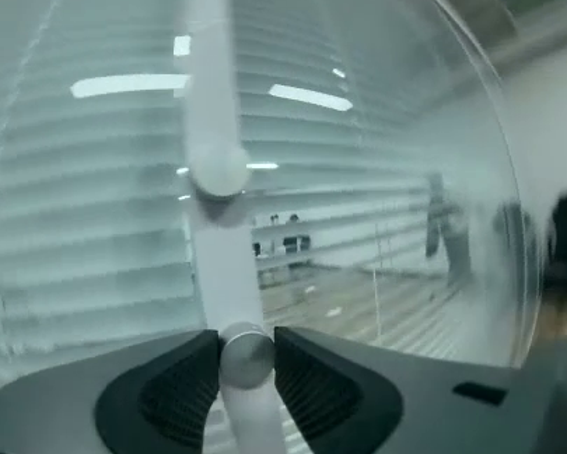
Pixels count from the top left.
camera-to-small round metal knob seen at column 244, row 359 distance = 10.3 cm
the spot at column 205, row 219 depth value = 10.9 cm
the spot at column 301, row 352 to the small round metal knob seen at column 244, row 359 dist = 3.7 cm
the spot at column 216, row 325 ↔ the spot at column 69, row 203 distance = 11.9 cm
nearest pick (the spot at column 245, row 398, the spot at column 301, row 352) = The spot at column 301, row 352
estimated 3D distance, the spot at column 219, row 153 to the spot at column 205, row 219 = 3.7 cm
